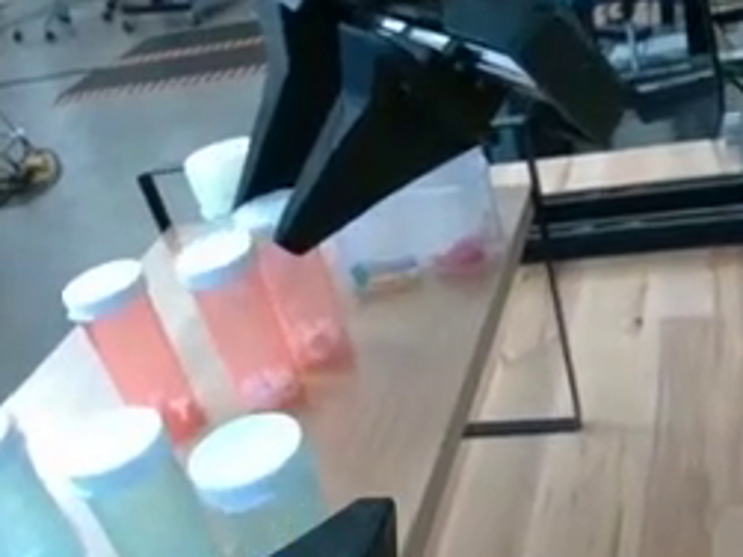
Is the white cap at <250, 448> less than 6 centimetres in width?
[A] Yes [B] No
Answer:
[A]
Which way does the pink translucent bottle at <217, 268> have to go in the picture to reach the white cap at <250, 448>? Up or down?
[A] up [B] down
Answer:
[B]
